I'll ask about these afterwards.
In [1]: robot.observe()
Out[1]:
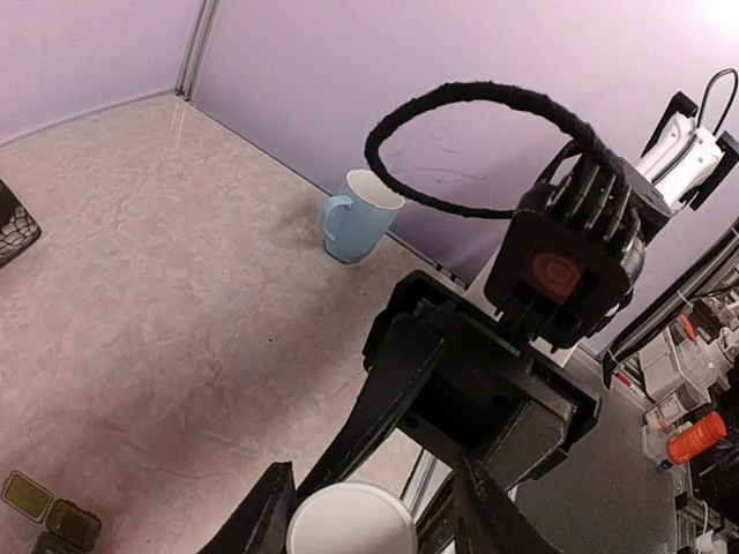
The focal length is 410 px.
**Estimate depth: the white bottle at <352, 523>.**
about 7.6cm

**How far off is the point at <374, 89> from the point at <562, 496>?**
about 67.0cm

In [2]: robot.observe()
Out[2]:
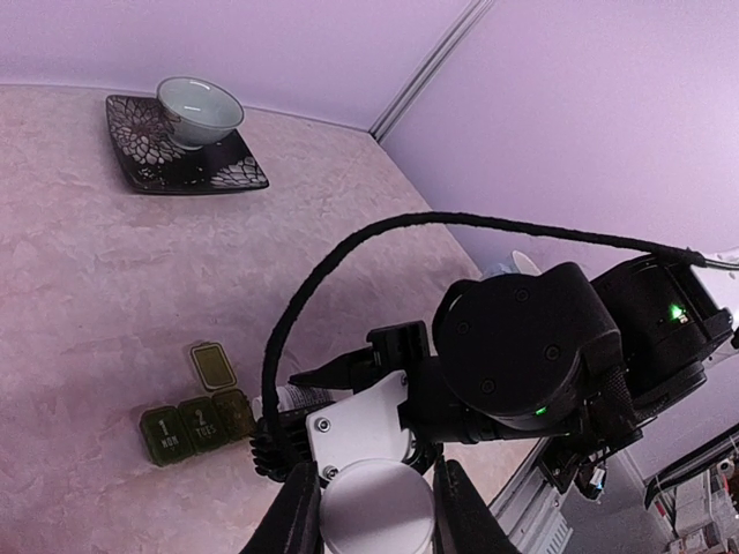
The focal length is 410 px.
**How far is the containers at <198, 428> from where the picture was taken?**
about 26.0cm

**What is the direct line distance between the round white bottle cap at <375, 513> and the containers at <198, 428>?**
about 22.5cm

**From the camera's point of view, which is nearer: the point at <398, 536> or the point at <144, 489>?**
the point at <398, 536>

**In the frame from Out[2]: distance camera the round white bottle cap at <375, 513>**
about 8.1cm

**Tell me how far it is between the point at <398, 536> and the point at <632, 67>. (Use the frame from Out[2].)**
about 84.0cm

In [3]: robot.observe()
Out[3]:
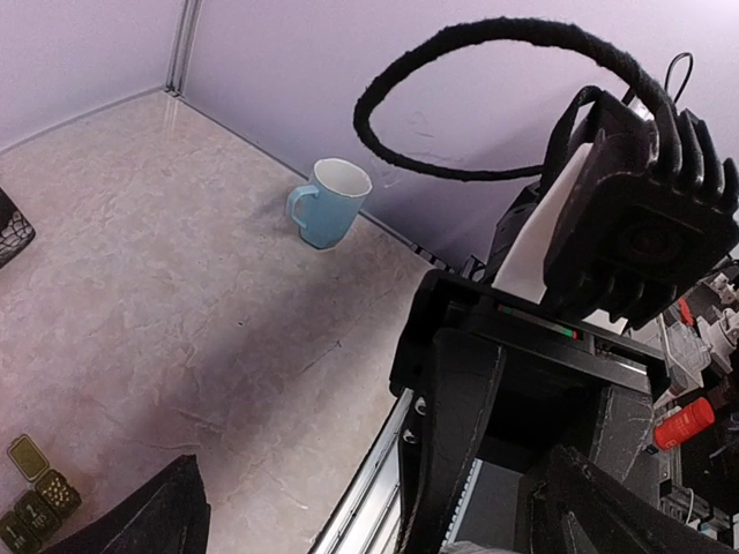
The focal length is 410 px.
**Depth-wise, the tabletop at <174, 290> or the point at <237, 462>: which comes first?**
the point at <237, 462>

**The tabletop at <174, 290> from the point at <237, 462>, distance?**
about 21.5cm

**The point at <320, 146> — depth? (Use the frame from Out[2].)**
about 71.6cm

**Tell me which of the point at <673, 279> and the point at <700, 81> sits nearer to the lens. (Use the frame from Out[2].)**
the point at <673, 279>

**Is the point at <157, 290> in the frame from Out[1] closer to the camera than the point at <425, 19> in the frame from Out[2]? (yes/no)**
yes

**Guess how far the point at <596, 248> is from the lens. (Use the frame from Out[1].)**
about 8.2cm

